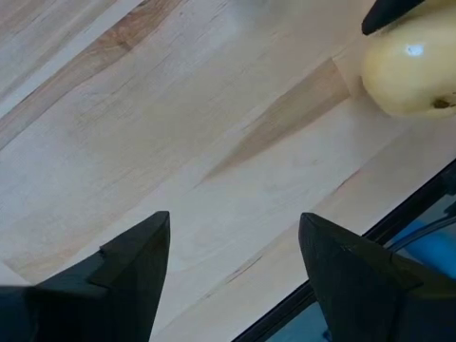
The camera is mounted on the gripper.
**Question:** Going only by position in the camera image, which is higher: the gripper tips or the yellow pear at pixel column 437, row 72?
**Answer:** The yellow pear at pixel column 437, row 72.

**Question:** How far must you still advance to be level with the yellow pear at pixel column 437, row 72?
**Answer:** 0.065 metres.

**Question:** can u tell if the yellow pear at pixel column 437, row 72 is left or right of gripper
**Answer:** Right.

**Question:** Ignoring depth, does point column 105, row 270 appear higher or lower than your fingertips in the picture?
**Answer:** Lower.

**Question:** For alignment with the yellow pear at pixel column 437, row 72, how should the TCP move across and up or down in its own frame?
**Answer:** 0.102 metres to the right and 0.051 metres up.

